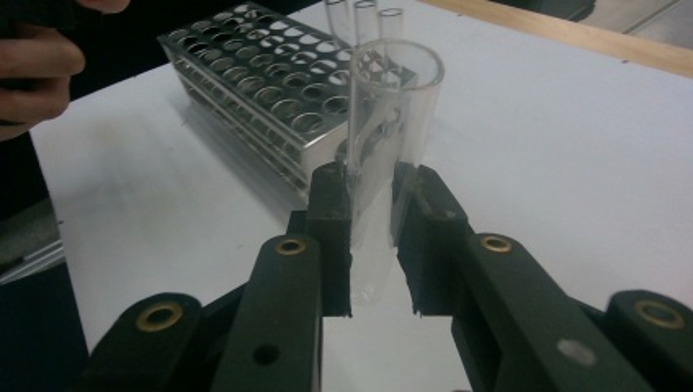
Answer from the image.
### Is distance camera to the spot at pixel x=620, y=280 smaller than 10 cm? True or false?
False

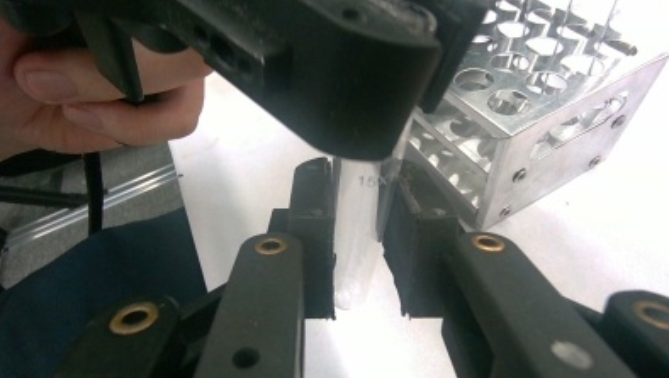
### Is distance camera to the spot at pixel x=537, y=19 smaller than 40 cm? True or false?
True

